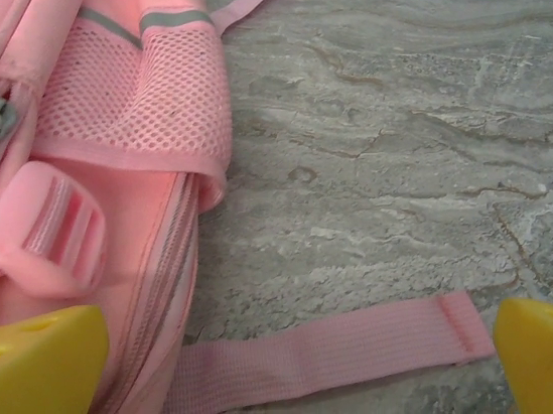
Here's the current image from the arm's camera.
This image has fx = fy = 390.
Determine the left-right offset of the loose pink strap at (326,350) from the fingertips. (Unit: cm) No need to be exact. Best guess: 1cm to the right.
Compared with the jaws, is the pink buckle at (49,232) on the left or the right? My answer: left.
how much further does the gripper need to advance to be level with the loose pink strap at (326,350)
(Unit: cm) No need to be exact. The loose pink strap at (326,350): 4cm.
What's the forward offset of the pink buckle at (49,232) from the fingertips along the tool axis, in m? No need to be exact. 0.02m.
